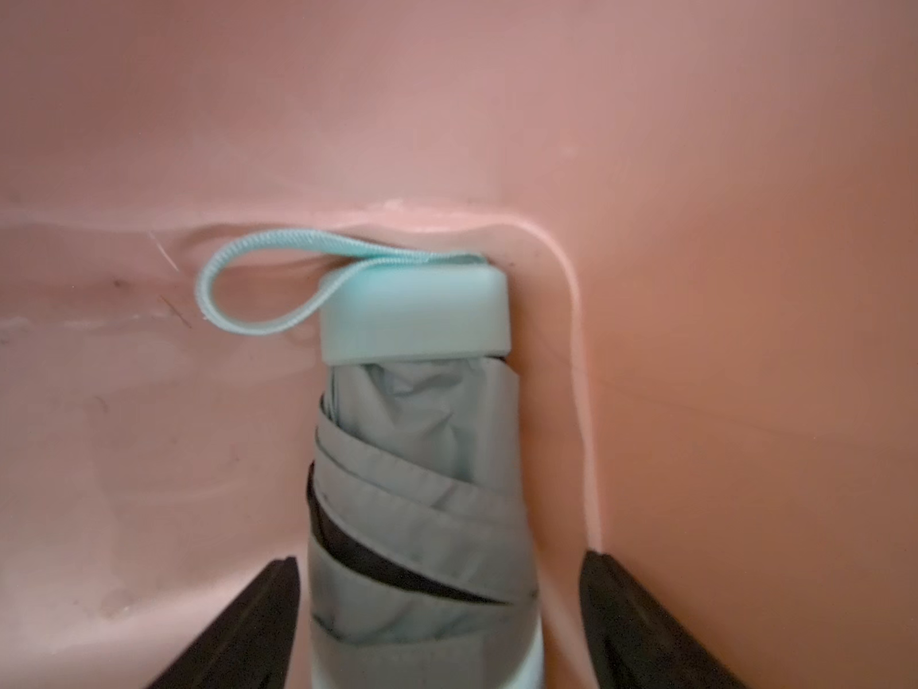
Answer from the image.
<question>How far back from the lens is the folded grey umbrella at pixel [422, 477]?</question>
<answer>3.6 inches</answer>
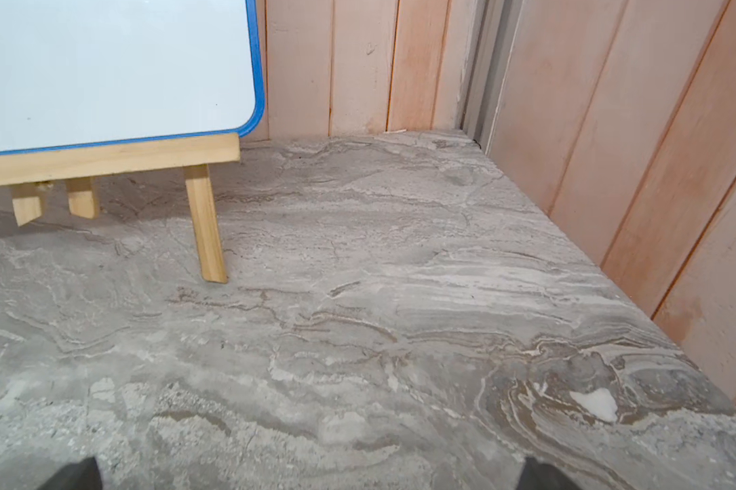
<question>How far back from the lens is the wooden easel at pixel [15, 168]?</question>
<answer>9.6 inches</answer>
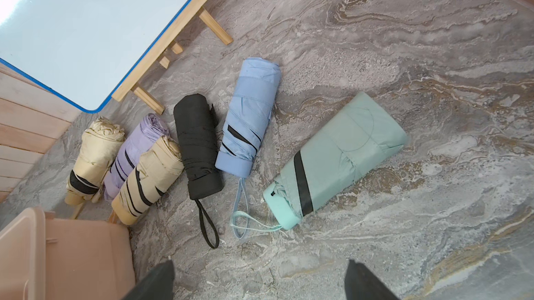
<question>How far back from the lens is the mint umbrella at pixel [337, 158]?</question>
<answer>9.7 inches</answer>
